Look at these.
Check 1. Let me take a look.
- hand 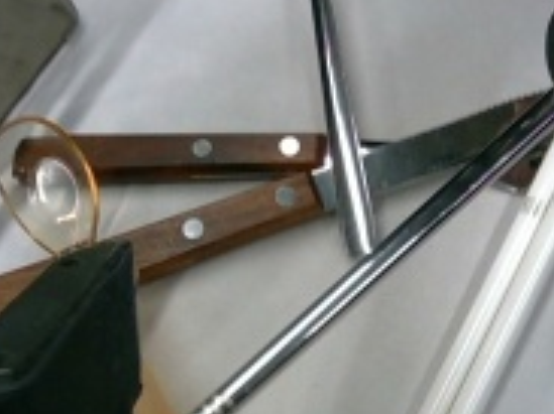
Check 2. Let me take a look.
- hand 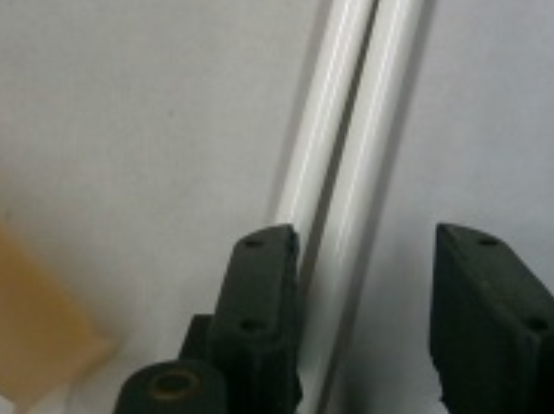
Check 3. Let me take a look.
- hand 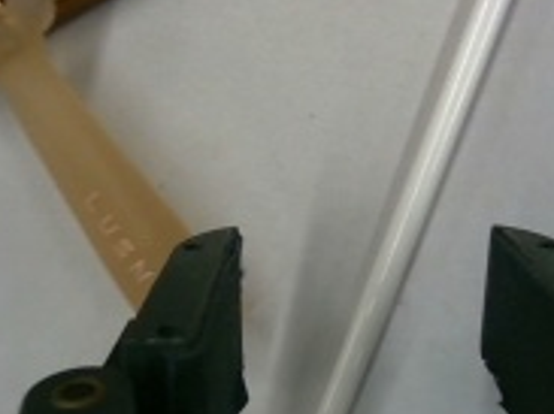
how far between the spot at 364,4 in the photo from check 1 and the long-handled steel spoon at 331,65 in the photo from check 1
Estimated: 4 cm.
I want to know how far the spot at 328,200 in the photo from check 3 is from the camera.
Looks like 14 cm.
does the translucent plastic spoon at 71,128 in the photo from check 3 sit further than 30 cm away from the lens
no
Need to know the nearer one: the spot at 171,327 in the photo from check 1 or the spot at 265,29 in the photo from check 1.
The spot at 171,327 in the photo from check 1.
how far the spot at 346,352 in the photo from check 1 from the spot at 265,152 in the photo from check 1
I get 6 cm.
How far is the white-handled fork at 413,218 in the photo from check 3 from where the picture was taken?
14 cm or so.
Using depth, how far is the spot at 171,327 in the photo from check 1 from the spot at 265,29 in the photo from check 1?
Around 11 cm, point to point.
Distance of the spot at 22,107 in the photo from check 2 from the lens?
That's 13 cm.
